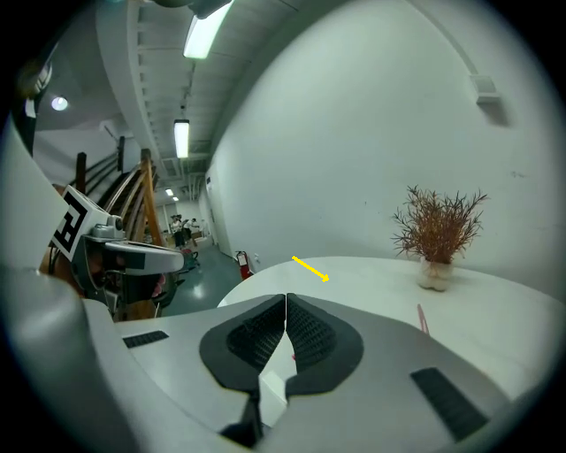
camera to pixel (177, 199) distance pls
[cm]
356.4

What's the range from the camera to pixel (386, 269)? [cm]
39.6

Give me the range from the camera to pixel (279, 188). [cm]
93.9

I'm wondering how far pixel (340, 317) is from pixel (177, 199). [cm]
514.0

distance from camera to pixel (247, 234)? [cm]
165.7

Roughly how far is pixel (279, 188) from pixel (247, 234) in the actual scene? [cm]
92.3

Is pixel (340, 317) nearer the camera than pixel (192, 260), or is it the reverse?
pixel (340, 317)

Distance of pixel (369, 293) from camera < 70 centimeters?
yep

